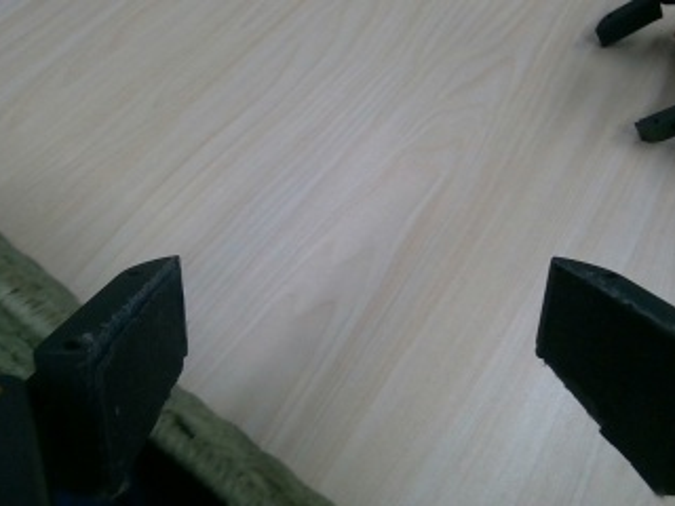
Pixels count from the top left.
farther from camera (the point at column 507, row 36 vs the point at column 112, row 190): point at column 507, row 36
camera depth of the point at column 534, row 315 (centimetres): 26.4
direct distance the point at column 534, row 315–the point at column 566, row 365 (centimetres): 18.7
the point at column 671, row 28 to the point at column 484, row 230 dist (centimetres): 25.4
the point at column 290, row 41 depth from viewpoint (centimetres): 34.8
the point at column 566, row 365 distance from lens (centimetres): 9.0
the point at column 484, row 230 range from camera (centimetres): 28.5
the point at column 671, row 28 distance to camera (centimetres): 36.9
